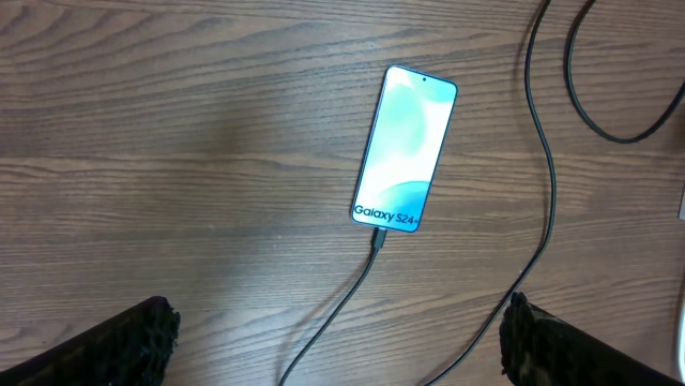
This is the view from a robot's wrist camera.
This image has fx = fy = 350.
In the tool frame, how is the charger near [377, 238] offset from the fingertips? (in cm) right by 3.6 centimeters / down by 13.2 centimeters / forward by 23.9 centimeters
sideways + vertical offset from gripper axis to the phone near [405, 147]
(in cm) right by 6.2 centimeters / down by 4.0 centimeters
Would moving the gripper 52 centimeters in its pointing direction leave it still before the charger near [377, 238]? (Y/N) N
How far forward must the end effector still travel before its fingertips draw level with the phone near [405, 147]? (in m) 0.263 meters
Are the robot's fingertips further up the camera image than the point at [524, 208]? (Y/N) N
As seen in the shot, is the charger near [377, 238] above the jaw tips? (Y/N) Y
